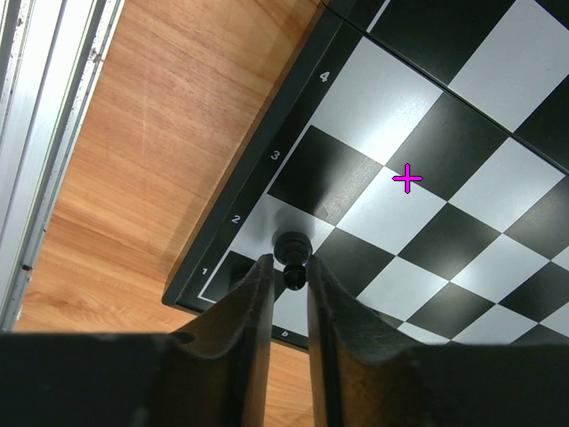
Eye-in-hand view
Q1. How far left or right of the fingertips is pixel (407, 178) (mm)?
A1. right: 44 millimeters

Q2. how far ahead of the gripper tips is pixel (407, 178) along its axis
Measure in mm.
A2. 21 millimeters

